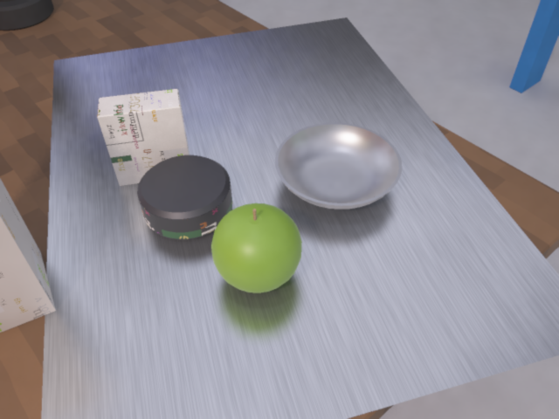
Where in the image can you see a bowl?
[338,165]

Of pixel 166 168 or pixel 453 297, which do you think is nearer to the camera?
pixel 453 297

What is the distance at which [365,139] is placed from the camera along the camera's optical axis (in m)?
0.536

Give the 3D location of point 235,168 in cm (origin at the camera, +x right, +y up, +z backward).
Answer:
(-4.6, 4.3, -53.6)

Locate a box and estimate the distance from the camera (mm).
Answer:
(141,131), 477 mm

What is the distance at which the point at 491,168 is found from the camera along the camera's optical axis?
1.743 ft

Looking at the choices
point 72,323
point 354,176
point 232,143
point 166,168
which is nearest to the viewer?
point 72,323

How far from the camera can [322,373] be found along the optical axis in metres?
0.378

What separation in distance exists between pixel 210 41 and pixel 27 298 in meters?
0.457

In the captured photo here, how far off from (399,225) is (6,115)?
46.8 centimetres

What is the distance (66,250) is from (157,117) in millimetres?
145

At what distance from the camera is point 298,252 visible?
15.86 inches

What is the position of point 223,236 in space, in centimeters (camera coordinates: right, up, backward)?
(-4.3, -2.1, -39.3)

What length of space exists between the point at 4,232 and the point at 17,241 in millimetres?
18

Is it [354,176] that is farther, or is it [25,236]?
[354,176]

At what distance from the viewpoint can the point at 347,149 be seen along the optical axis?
0.542 metres

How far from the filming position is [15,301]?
1.278 feet

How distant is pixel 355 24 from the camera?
2.041 metres

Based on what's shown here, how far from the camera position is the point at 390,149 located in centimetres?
51.4
